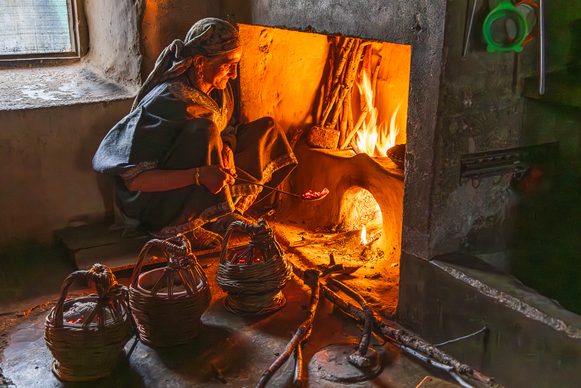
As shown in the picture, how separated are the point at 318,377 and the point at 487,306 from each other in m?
0.81

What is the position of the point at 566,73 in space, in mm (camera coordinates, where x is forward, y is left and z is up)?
(2451, -1249, 544)

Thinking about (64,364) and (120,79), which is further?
(120,79)

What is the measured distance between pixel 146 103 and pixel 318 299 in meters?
1.53

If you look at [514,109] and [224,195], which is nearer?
[514,109]

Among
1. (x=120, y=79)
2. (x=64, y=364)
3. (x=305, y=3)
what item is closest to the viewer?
(x=64, y=364)

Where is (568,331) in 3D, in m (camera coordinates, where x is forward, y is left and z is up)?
(2.01, -1.04, -0.51)

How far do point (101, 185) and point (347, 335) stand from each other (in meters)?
2.03

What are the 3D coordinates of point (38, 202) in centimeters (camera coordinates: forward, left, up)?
(357, 165, -5)

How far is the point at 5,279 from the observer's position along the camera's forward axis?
3.28 m

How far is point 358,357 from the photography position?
249 cm

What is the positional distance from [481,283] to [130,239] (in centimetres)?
218

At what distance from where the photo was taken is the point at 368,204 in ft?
13.4

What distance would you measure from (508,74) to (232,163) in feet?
5.68

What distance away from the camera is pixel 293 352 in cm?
259

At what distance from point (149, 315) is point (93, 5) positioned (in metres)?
2.64

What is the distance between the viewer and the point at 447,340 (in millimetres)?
2547

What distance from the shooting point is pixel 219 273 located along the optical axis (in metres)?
2.83

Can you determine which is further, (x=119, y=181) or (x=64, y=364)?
(x=119, y=181)

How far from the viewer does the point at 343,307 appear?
2921mm

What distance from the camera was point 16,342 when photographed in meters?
2.68

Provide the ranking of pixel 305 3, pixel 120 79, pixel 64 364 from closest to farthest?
pixel 64 364
pixel 305 3
pixel 120 79

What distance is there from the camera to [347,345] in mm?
2656
